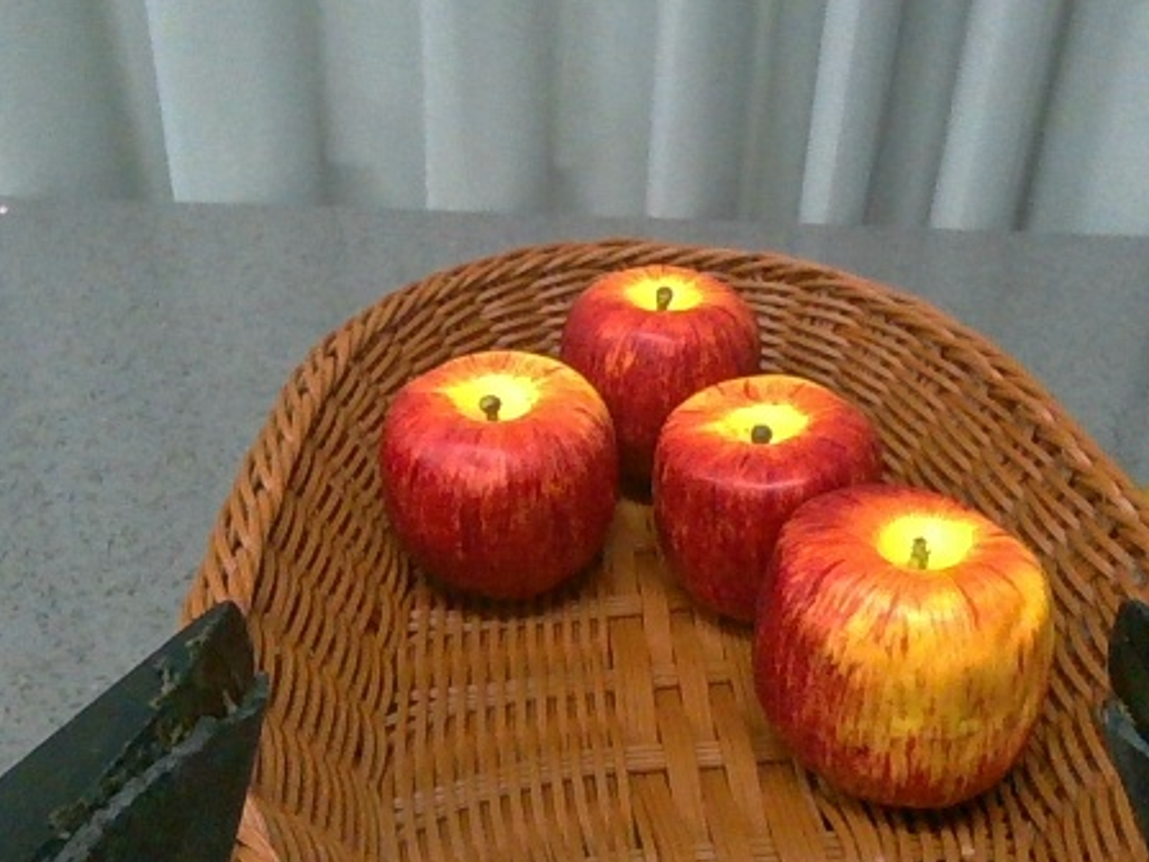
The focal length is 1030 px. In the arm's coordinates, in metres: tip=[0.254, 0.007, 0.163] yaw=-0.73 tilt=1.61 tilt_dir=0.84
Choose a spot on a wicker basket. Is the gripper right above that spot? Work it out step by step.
Wicker basket: at (303, 516)
Going straight down, the gripper lands: below the picture
Offset right in the picture ≈ -0.078 m
Offset up in the picture ≈ 0.149 m
Picture right, in the arm's axes = (cos(yaw), sin(yaw)) = (cos(-0.73), sin(-0.73)) = (0.745, -0.667)
Picture up, in the arm's axes = (-sin(yaw), cos(yaw)) = (0.667, 0.745)
Move = offset right * picture right + offset up * picture up = -0.078 * (0.745, -0.667) + 0.149 * (0.667, 0.745) = (0.041, 0.163) m
Goal = tip + move = (0.254, 0.007) + (0.041, 0.163) = (0.295, 0.170) m
Length of the move = sqrt(0.041^2 + 0.163^2) = 0.168 m
Lined up (within 0.02 m)? 0.168 >= 0.02, so no
